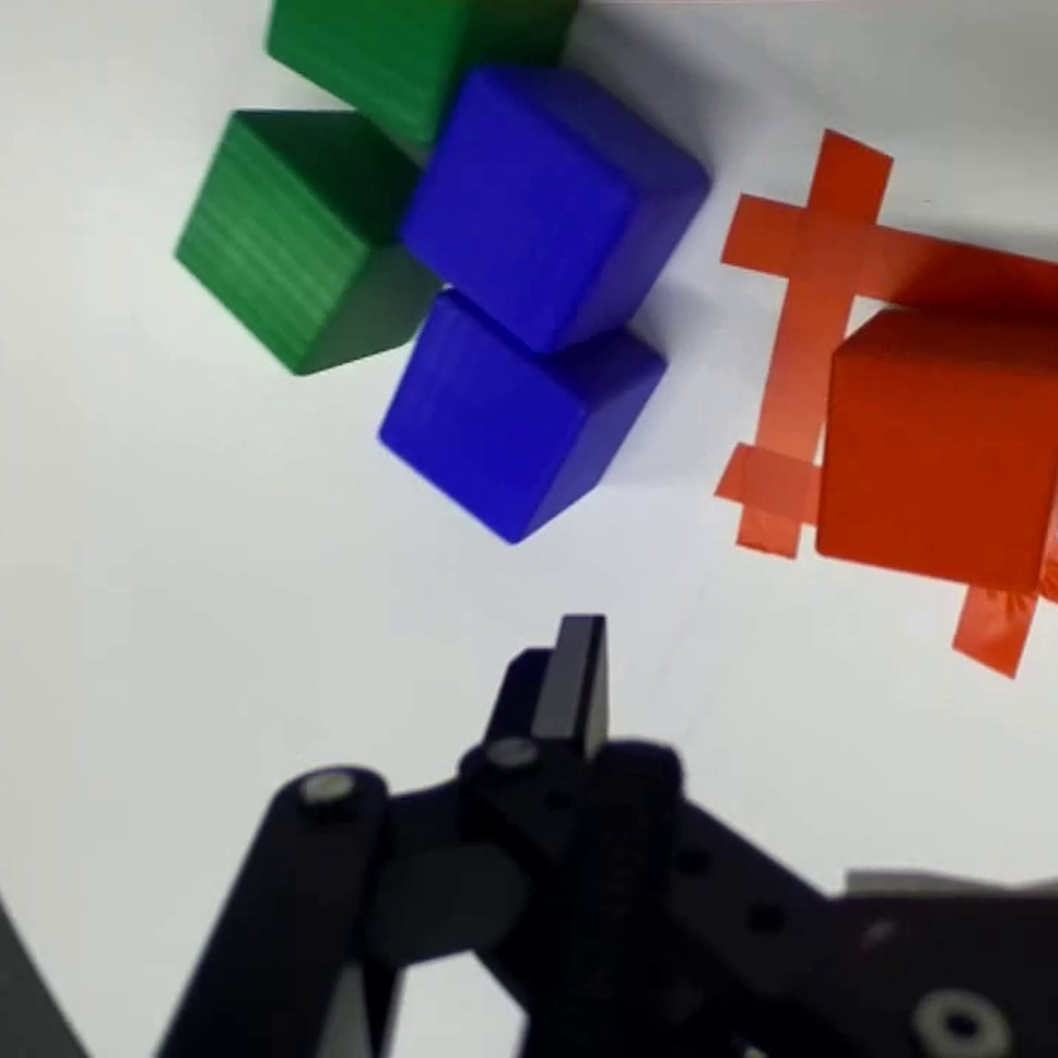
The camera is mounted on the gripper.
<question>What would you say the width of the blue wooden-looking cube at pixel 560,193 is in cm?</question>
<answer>roughly 6.3 cm</answer>
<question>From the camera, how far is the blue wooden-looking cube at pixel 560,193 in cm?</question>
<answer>I'd say 22.4 cm.</answer>
